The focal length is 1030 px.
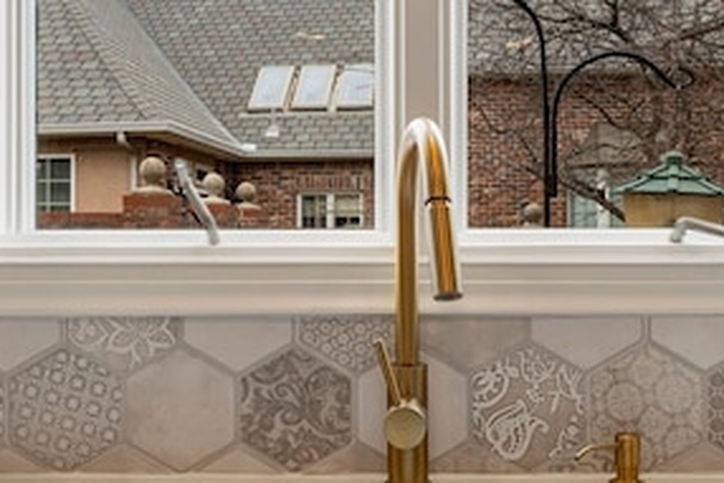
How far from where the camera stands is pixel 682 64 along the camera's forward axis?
4.80 feet

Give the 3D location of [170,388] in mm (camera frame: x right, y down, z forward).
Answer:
(-249, 192, 1350)

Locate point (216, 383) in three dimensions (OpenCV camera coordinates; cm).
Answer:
(-19, 19, 135)

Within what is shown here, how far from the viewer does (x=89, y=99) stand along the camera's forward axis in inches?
59.0

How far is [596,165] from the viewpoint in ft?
4.81

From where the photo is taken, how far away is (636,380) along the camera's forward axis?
4.35ft

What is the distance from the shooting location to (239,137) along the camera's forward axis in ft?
4.91

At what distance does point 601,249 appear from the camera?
4.55 feet

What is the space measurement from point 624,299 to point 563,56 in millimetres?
374

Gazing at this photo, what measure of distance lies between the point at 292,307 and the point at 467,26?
1.55 ft

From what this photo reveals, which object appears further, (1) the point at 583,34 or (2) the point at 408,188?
(1) the point at 583,34

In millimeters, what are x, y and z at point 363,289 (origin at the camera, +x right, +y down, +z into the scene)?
(2, 63, 1348)

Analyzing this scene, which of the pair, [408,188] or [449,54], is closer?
[408,188]

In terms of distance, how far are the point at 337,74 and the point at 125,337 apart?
476mm

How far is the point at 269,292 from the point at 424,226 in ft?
0.72

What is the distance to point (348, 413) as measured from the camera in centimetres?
134

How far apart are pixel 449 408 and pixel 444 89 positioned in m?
0.43

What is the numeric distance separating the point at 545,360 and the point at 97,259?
0.60 m

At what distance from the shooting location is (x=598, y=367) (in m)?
1.33

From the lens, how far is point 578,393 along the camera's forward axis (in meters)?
1.33
